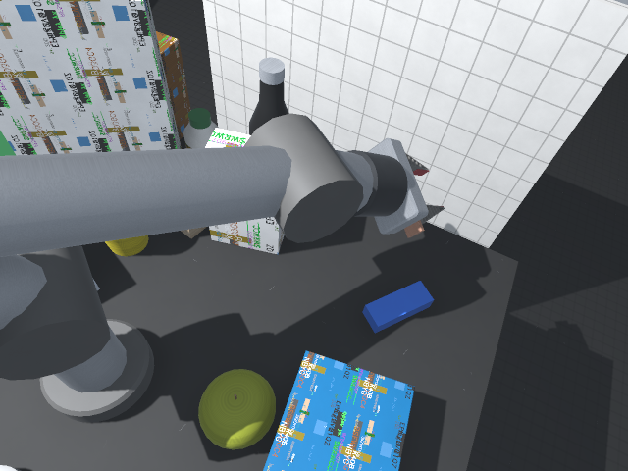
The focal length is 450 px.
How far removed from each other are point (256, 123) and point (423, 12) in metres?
0.372

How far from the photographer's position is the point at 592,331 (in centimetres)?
160.1

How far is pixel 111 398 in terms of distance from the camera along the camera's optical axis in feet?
1.648

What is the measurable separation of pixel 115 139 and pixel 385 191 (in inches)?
13.99

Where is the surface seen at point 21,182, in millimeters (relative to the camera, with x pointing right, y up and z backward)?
(-177, 33, -290)

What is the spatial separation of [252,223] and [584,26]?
0.566 meters

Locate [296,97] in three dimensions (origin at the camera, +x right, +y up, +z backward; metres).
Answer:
(-0.037, 0.306, -1.008)

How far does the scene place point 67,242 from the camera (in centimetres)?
31.7

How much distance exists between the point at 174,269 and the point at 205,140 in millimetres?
190

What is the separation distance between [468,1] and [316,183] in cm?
51.2

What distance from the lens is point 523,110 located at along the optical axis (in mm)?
778

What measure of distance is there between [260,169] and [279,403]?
0.304 metres

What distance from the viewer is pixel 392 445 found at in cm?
45.5

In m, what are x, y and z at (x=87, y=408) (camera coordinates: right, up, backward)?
(-0.236, -0.182, -0.495)

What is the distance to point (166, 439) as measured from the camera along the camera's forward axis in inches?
20.26

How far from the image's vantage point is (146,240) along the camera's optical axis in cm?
65.0

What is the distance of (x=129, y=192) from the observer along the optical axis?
32.1 centimetres

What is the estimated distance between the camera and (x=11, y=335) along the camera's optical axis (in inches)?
13.69

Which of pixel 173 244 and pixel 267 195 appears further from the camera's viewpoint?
pixel 173 244
